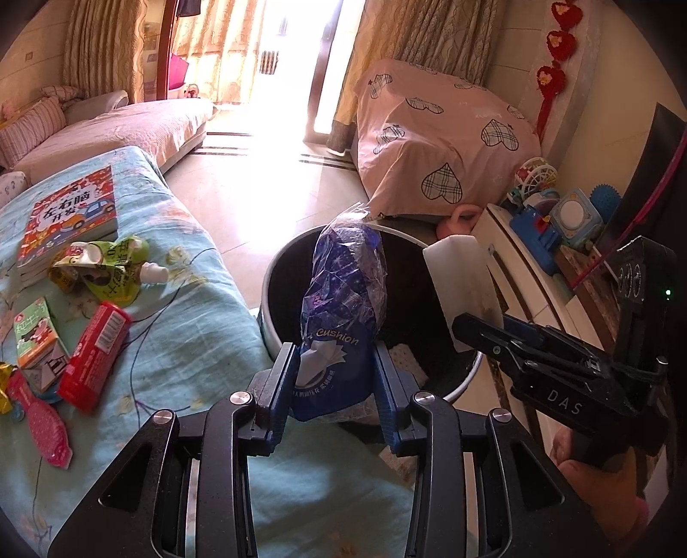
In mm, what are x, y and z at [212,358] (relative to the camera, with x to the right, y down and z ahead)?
(-83, 53, 168)

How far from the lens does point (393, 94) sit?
1.112 m

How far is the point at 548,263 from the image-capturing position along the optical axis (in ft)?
2.292

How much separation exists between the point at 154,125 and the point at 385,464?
145.9 centimetres

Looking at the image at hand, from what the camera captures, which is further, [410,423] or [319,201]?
[319,201]

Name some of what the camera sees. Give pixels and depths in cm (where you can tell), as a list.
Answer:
- blue floral table cloth [180,344]: 17.2 cm
- book [71,215]
- white cabinet [524,275]: 78.3 cm
- round black trash bin [275,339]: 16.9 cm
- red packet [92,348]
- blue plastic tissue wrapper [344,309]: 11.2 cm

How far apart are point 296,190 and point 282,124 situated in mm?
1373

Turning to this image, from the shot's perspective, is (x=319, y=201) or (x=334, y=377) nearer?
(x=334, y=377)

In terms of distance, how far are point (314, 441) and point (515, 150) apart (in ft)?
4.240

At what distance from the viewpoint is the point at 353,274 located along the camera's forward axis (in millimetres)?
117

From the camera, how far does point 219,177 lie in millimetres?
1319

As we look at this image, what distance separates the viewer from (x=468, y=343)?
0.148m

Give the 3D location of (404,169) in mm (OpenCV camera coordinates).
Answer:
(297, -456, 973)

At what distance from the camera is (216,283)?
0.712ft

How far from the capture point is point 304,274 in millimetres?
263

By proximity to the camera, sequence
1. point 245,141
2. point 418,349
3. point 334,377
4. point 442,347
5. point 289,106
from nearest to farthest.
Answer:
point 334,377
point 442,347
point 418,349
point 245,141
point 289,106

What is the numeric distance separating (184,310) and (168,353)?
0.038 metres

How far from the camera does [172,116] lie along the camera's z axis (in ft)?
3.399
